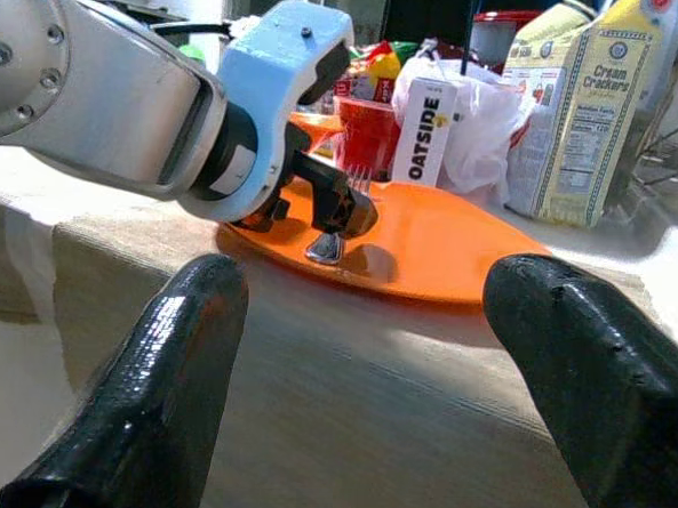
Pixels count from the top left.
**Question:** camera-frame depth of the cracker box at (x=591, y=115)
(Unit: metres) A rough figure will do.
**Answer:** approximately 0.43 m

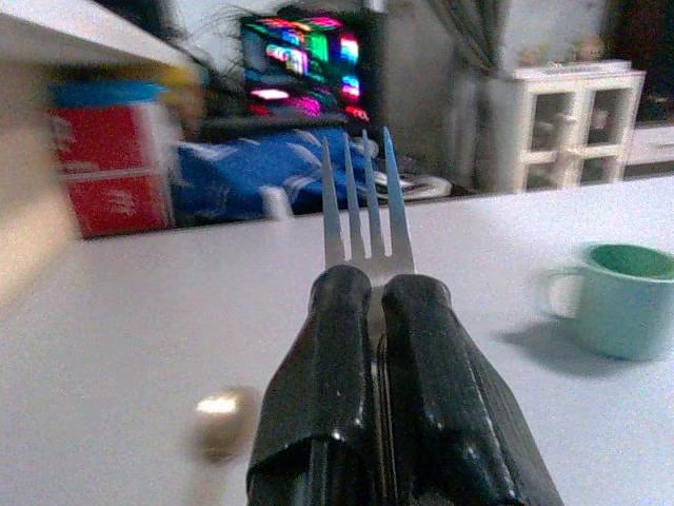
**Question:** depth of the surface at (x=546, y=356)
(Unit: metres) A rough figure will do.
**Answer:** approximately 0.37 m

